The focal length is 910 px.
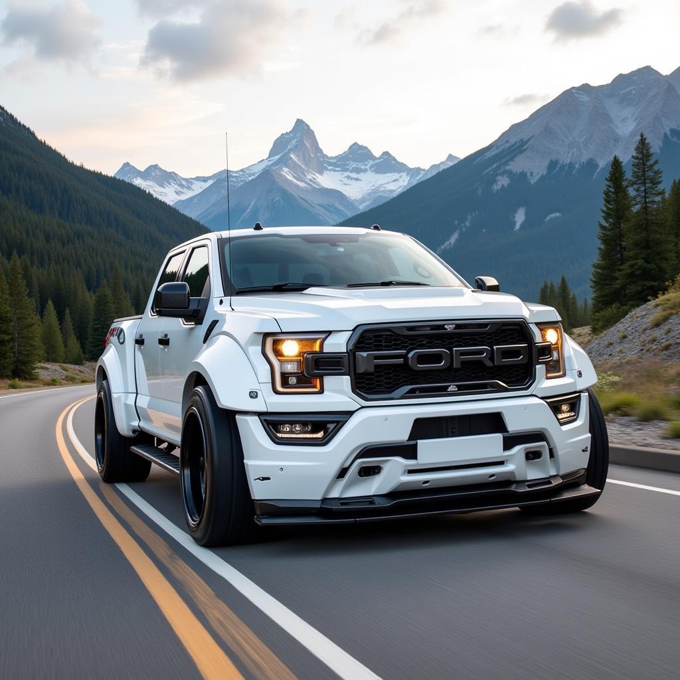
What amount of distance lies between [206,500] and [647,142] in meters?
70.6

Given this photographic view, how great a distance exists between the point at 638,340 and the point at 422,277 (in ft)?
65.5

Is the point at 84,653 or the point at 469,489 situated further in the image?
the point at 469,489

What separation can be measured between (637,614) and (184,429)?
3.03 meters

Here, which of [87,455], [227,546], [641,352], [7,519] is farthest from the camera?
[641,352]

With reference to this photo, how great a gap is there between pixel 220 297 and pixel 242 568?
1966 millimetres

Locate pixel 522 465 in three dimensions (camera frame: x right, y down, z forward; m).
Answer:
(1.02, 0.70, 5.11)

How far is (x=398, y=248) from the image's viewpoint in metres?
7.02

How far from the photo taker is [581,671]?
3193 millimetres

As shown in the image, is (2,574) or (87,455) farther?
(87,455)

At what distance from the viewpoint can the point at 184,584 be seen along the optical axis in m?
4.66

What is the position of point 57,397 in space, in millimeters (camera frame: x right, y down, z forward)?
(-10327, 2099, 33406)

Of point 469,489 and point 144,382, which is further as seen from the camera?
point 144,382

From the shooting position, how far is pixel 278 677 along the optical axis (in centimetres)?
325

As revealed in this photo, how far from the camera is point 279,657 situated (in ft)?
11.4

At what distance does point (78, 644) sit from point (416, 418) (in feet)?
6.73

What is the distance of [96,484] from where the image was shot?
8.88 metres

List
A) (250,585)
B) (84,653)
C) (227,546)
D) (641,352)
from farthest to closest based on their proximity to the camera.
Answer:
(641,352)
(227,546)
(250,585)
(84,653)

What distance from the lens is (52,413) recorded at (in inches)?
866

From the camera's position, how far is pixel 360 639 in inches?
144

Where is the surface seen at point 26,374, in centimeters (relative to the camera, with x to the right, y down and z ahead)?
(-2578, 282, 7525)

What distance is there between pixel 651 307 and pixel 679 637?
26.6 m

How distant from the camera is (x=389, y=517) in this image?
492cm
